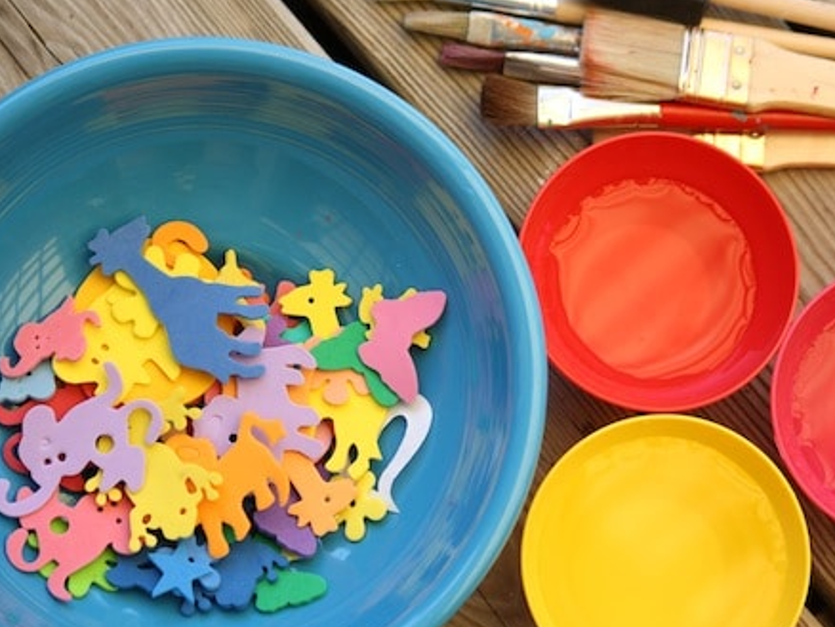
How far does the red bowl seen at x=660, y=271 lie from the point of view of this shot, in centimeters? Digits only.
69.4
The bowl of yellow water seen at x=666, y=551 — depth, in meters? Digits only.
0.680
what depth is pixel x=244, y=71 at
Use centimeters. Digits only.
61.3
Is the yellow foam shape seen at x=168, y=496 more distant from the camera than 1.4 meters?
no
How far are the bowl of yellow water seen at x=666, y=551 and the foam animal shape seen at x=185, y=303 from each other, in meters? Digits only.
0.180
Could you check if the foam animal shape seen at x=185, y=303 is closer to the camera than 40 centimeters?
no
